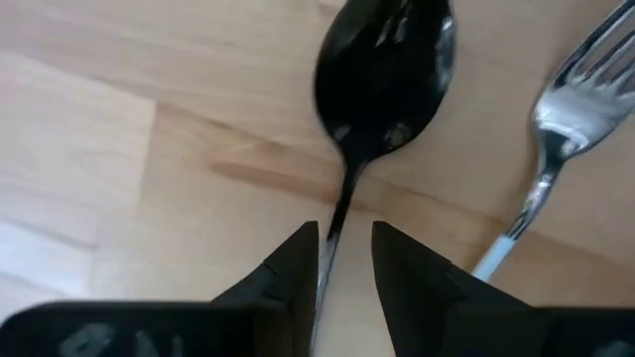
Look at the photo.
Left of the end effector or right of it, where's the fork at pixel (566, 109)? right
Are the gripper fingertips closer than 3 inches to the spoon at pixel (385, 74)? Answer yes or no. yes
